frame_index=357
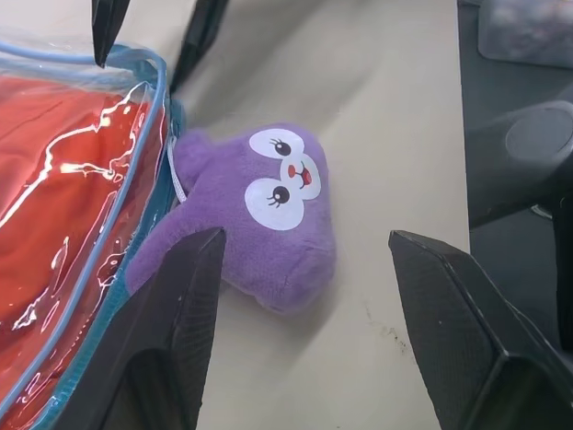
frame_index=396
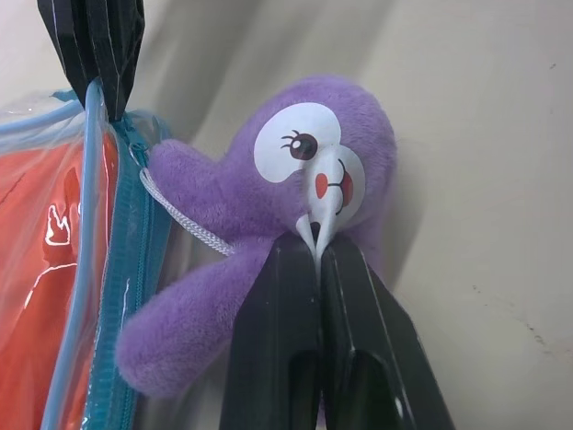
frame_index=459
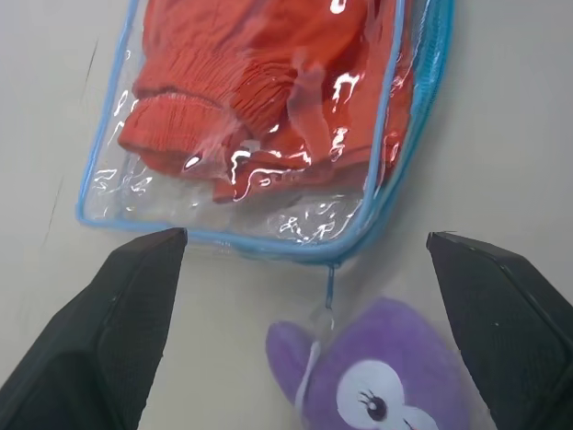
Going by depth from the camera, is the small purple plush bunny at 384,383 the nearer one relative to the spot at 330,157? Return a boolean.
True
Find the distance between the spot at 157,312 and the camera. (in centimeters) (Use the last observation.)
Roughly 7.8 cm.
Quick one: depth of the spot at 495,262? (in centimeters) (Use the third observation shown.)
Roughly 7.3 cm.
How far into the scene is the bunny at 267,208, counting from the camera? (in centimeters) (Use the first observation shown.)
Roughly 15.5 cm.
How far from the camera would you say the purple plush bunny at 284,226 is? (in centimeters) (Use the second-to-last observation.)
Roughly 9.6 cm.
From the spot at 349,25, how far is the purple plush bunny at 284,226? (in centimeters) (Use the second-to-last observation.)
Roughly 12.9 cm.
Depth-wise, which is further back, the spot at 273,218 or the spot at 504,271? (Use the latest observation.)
The spot at 273,218.
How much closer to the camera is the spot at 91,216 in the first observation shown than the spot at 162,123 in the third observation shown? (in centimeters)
4.5 cm.
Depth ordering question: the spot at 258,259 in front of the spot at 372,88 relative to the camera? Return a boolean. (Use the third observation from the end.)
True
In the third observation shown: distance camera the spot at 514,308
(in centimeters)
Roughly 6.7 cm.
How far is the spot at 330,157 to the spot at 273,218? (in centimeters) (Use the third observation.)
Roughly 4.6 cm.
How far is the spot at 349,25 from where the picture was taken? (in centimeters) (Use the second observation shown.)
Roughly 17.6 cm.
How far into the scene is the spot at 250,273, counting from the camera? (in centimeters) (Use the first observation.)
Roughly 15.0 cm.
